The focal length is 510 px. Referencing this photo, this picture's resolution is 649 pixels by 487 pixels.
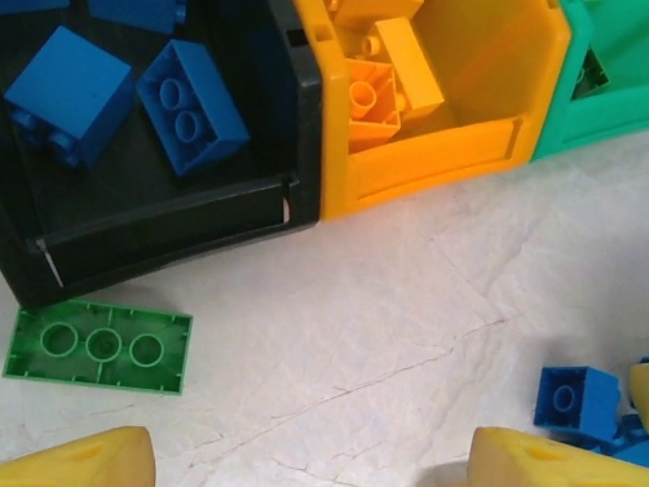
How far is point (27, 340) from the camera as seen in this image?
0.18 metres

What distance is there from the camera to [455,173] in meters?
0.24

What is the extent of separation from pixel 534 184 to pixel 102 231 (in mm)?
241

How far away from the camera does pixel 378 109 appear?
231 millimetres

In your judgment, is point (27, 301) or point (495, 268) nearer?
point (27, 301)

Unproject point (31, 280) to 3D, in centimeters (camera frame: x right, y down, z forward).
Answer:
(-10.1, 1.3, 17.1)

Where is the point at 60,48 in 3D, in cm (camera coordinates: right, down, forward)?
(-10.4, -7.7, 19.8)

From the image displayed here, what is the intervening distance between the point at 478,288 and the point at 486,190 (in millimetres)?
58

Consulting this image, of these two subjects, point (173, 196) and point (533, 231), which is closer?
point (173, 196)

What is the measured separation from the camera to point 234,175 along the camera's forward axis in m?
0.24

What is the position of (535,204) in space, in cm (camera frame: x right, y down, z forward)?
(12.3, -2.2, 30.1)

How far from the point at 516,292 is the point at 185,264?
0.18 metres

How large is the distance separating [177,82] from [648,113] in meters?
0.26

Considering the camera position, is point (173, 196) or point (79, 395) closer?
point (79, 395)

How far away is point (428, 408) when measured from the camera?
24.8cm

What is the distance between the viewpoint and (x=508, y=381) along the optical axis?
266 mm

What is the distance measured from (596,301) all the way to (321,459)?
186 millimetres

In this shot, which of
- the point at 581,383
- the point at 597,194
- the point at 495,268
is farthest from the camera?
the point at 597,194

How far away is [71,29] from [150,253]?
0.407ft

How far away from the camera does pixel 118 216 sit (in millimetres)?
181

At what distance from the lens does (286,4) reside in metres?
0.18

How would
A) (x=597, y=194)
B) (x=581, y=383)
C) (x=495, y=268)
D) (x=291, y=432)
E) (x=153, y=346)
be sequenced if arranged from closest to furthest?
(x=153, y=346)
(x=291, y=432)
(x=581, y=383)
(x=495, y=268)
(x=597, y=194)

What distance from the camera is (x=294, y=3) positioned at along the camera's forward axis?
0.18 metres
